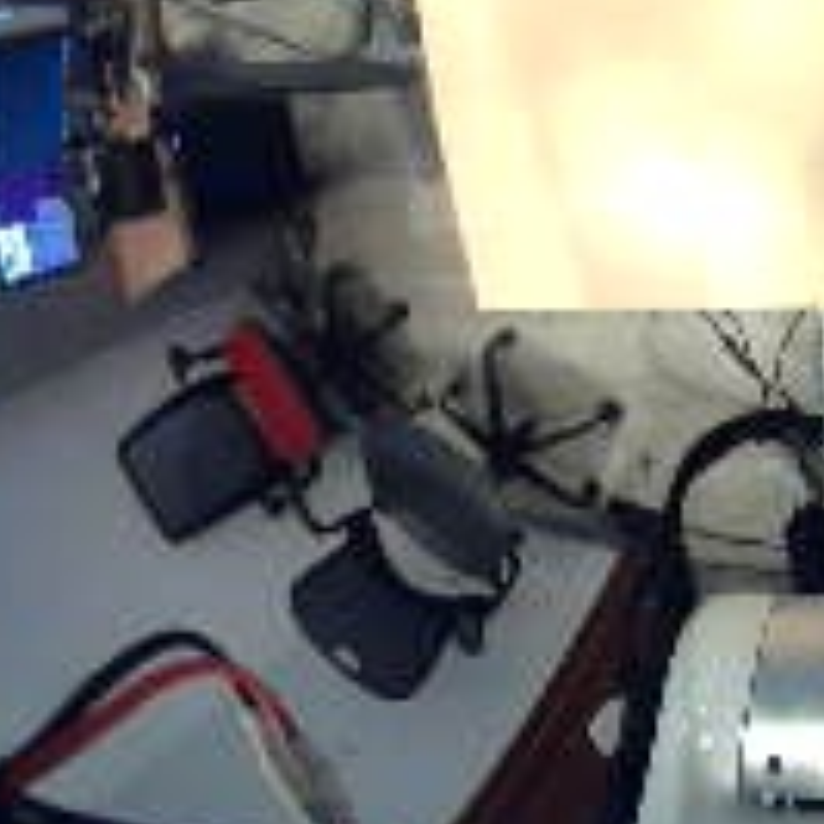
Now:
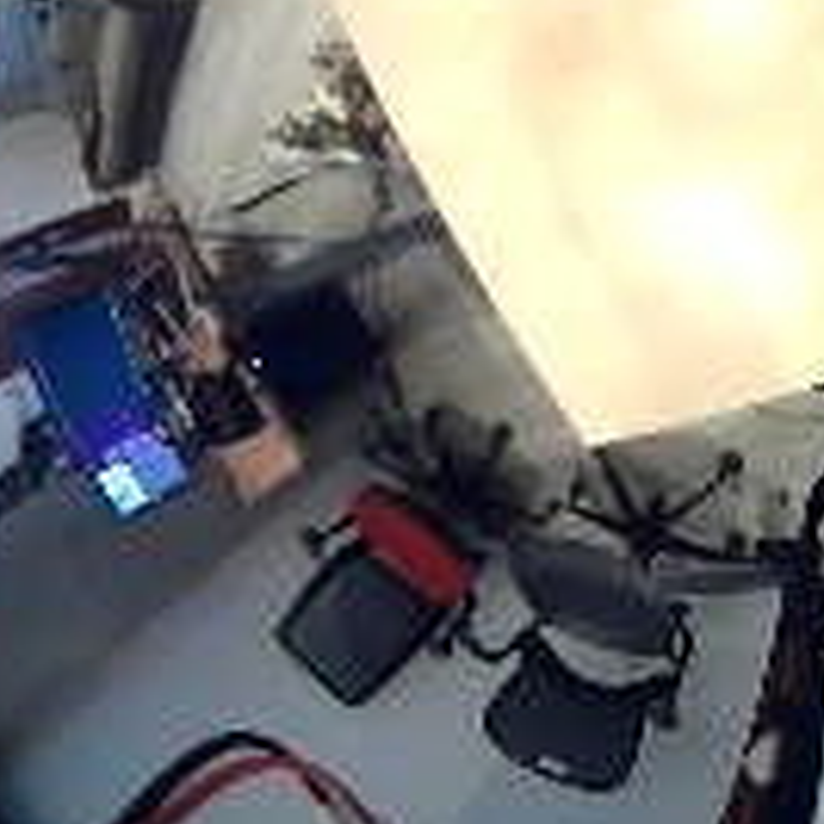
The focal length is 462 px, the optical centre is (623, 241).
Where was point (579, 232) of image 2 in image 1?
[552, 70]
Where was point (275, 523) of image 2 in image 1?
[149, 332]
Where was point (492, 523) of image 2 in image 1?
[359, 398]
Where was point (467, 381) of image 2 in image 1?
[382, 247]
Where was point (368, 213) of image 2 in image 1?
[344, 40]
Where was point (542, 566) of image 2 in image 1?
[394, 453]
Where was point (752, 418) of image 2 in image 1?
[645, 375]
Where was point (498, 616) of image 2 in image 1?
[337, 490]
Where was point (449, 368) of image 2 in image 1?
[368, 230]
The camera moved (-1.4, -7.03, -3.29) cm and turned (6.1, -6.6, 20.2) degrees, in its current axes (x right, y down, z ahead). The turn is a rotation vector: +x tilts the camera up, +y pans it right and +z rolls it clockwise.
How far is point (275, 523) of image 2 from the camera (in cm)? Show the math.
Same point in image 1: (149, 332)
Lens distortion: too large to triangulate
Estimated depth ≈ 154.0 cm
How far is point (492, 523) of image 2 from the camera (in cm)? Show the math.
Same point in image 1: (359, 398)
Lens distortion: too large to triangulate
Estimated depth ≈ 177.6 cm
